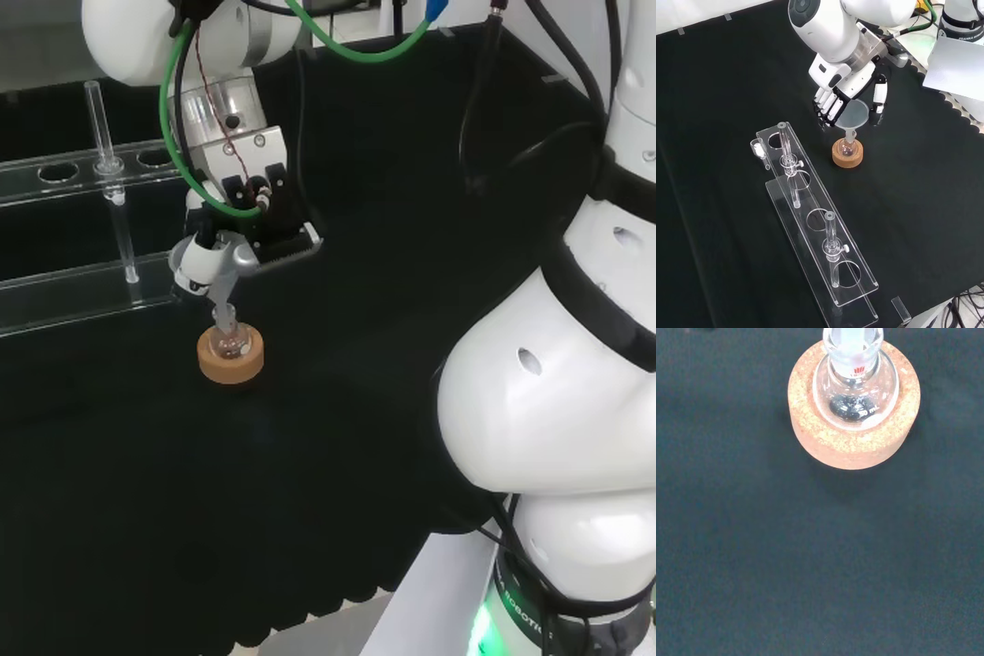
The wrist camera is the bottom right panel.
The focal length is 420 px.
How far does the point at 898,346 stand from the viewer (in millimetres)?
287

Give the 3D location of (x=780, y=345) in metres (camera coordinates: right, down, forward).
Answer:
(-0.027, -0.100, 0.287)

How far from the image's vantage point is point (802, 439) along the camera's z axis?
0.26m

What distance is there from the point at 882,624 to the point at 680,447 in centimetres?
16.4

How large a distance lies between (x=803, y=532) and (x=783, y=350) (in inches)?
4.96

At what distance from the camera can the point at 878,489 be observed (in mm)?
261

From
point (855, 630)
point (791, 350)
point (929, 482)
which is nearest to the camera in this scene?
point (855, 630)

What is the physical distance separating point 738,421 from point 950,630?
0.595 feet

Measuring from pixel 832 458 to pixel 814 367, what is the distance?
0.06 meters

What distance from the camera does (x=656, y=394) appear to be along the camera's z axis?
276 millimetres

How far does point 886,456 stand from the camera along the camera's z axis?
0.26 metres

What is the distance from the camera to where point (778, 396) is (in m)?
0.28

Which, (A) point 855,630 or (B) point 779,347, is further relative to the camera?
(B) point 779,347

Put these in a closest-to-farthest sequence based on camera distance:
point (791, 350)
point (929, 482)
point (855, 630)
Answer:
point (855, 630)
point (929, 482)
point (791, 350)

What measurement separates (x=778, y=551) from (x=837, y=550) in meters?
0.04

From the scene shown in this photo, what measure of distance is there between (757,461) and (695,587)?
84 mm

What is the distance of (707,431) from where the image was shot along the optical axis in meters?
0.27

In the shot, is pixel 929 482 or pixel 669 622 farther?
pixel 929 482

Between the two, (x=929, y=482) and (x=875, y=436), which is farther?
(x=929, y=482)

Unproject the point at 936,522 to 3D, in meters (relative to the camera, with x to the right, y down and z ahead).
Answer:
(0.071, 0.019, 0.255)

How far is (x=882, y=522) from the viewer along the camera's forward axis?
0.837 feet

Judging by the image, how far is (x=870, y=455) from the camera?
24.6 cm

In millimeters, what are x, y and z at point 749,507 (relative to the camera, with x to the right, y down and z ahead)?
(-43, 9, 257)
